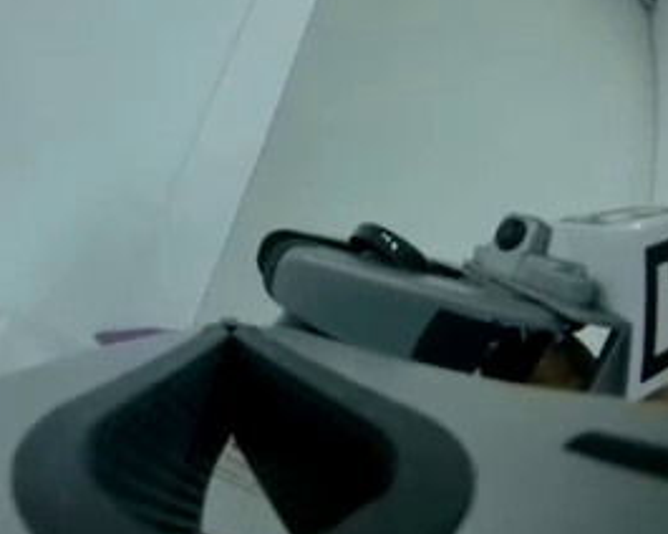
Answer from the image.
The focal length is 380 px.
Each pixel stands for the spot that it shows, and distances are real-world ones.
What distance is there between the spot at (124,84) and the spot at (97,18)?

Roughly 115 mm.

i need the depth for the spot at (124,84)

Roughly 423 mm.

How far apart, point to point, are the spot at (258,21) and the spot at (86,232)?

Roughly 407 mm.

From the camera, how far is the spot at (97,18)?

Roughly 385 mm.

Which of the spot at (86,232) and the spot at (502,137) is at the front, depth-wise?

The spot at (86,232).

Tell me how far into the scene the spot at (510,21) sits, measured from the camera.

Roughly 942 mm.

